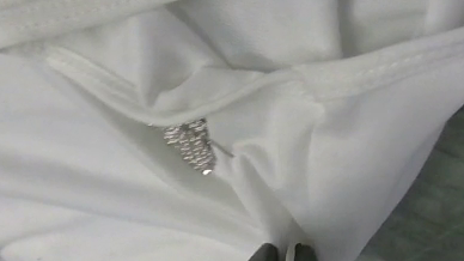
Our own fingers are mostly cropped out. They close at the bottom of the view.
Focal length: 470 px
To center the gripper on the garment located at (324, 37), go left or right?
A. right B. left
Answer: A. right
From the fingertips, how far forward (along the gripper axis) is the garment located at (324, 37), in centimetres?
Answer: 1.5 centimetres
